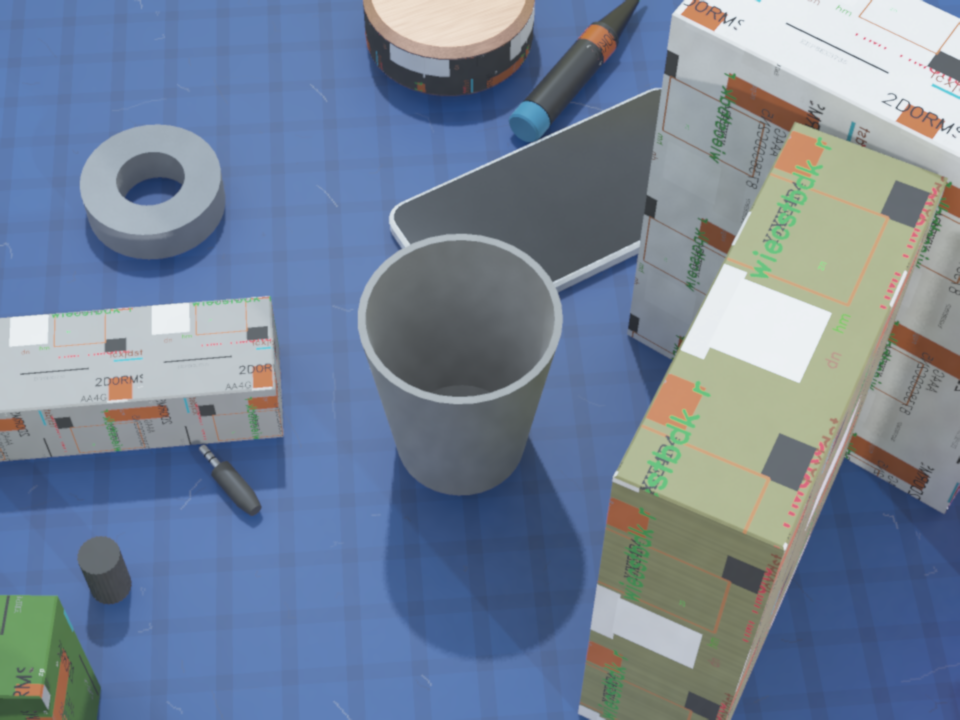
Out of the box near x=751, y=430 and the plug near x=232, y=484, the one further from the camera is the plug.
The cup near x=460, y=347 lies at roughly 74.4 centimetres from the camera.
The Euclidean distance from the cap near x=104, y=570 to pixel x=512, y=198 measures 26.2 centimetres.
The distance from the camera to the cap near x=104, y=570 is 68.7 centimetres.
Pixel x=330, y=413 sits 76.0 centimetres from the camera.
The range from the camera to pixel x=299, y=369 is 77.2 centimetres.
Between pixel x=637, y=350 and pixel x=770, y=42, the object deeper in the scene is pixel x=637, y=350.
